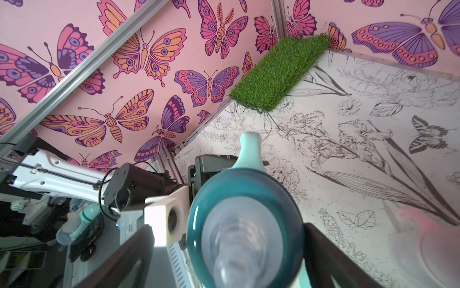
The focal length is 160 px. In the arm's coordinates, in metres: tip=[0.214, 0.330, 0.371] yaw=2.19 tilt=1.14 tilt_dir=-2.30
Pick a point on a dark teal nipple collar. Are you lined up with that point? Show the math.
Dark teal nipple collar: at (245, 197)
Going straight down, the gripper lands at: (226, 233)
Gap right in the picture ≈ 0.020 m
Gap up in the picture ≈ 0.012 m
Picture right, in the arm's axes = (cos(yaw), sin(yaw)) = (cos(2.19), sin(2.19)) = (-0.580, 0.814)
Picture up, in the arm's axes = (-sin(yaw), cos(yaw)) = (-0.814, -0.580)
Move = gap right × picture right + gap up × picture up = 0.020 × (-0.580, 0.814) + 0.012 × (-0.814, -0.580) = (-0.021, 0.009) m
New position = tip + move = (0.214, 0.330) + (-0.021, 0.009) = (0.193, 0.339) m
Length of the move = √((-0.021)² + 0.009²) = 0.023 m
Lined up (within 0.02 m)? 0.023 ≥ 0.02, so no
